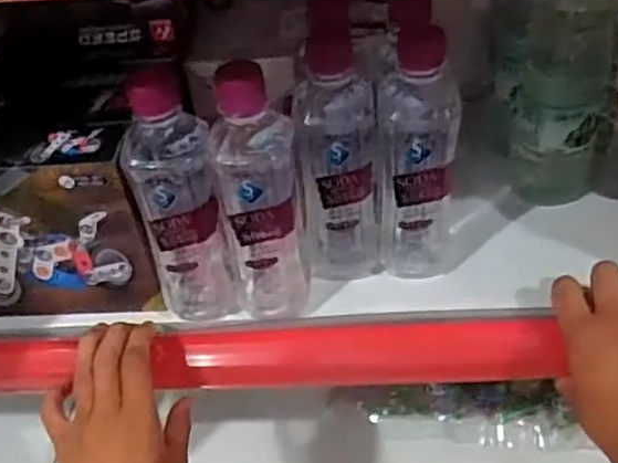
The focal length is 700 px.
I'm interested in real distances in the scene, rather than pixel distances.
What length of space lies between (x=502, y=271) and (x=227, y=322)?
0.220 m

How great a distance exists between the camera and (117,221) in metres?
0.486

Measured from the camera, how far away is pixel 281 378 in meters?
0.555

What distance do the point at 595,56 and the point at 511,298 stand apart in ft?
0.620

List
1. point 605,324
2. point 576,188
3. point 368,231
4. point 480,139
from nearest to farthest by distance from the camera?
point 605,324 → point 368,231 → point 576,188 → point 480,139

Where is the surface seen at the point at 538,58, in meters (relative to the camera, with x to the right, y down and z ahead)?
(0.174, -0.132, 0.528)

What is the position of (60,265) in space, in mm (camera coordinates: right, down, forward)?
(-184, 25, 514)

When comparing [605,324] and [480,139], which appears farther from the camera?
[480,139]

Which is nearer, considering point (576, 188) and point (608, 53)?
point (608, 53)

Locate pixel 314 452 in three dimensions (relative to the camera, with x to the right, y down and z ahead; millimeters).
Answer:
(6, 246, 773)

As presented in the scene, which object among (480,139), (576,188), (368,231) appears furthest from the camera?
(480,139)

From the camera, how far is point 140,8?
528mm

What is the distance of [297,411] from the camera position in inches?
32.12

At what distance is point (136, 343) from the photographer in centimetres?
50.5

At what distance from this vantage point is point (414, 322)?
21.51 inches

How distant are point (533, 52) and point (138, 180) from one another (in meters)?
0.311

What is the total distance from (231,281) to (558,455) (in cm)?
44.2

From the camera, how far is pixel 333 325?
0.548m

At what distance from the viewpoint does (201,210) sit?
466mm

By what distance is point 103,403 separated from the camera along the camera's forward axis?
1.581 feet

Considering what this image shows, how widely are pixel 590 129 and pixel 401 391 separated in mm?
379

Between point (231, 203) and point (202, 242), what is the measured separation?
0.048 m

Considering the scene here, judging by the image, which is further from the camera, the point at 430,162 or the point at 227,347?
the point at 227,347
